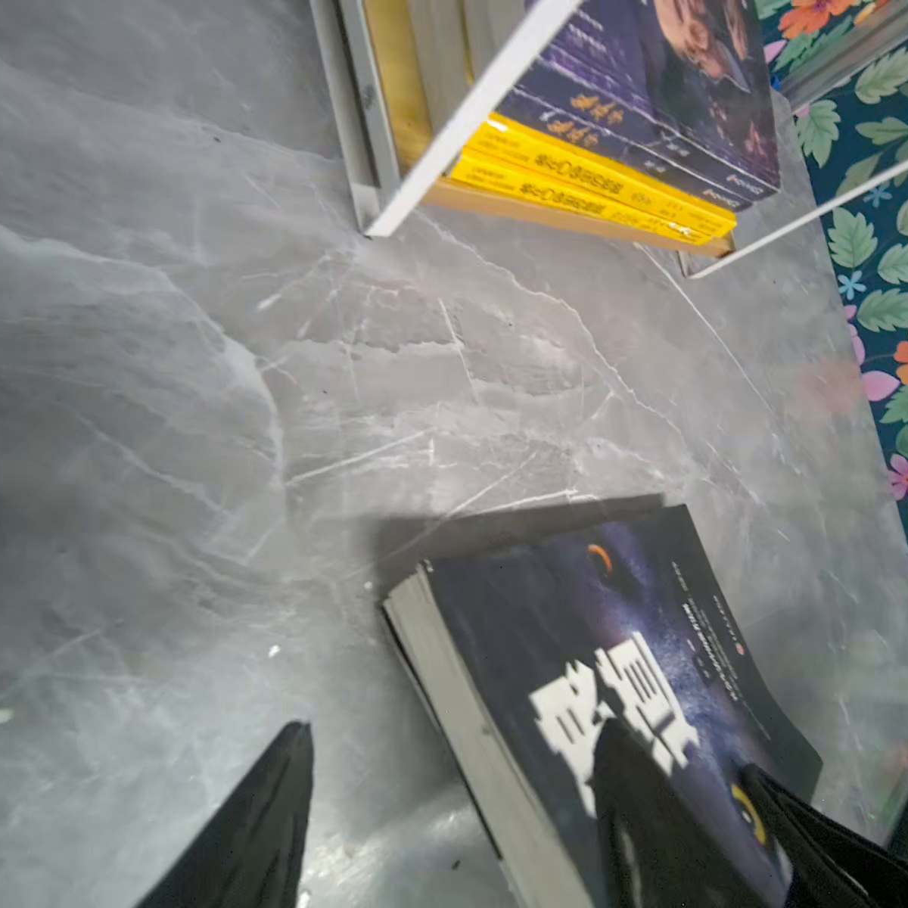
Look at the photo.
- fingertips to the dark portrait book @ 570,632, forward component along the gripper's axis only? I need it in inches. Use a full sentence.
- Projected onto the approach axis, the distance from the fingertips to the dark portrait book @ 570,632 comes to 3 in.
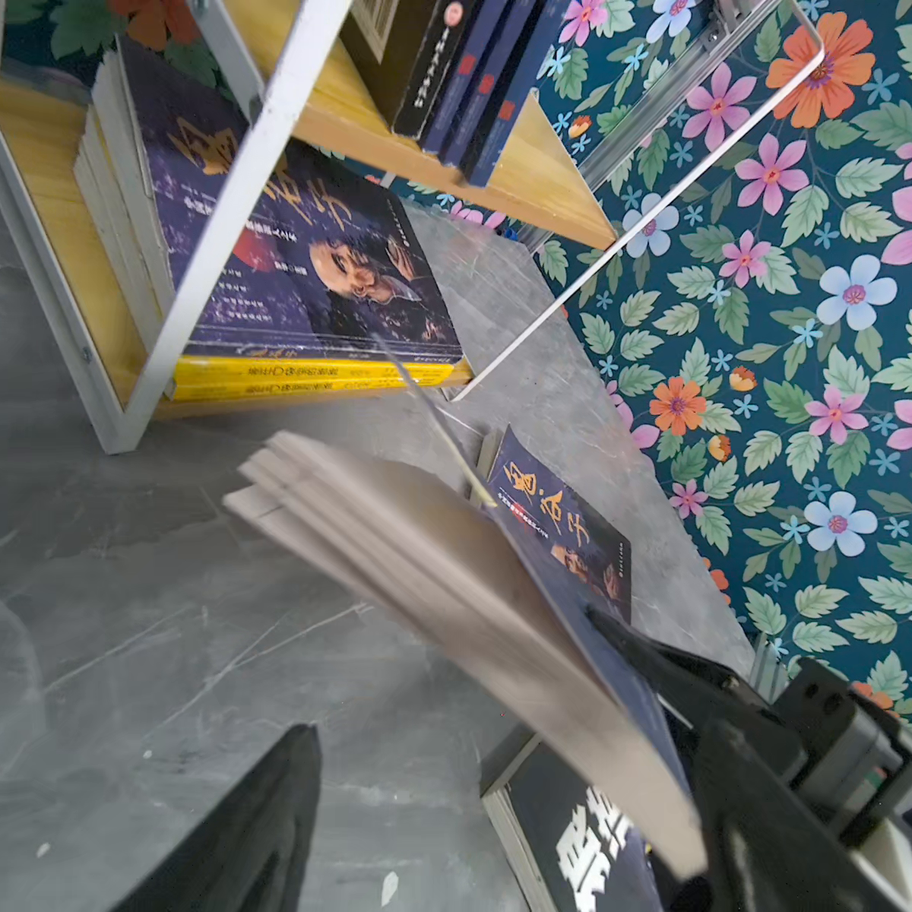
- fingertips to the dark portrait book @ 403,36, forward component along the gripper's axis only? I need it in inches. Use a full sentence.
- Projected onto the approach axis, the distance from the fingertips to the dark portrait book @ 403,36 comes to 6 in.
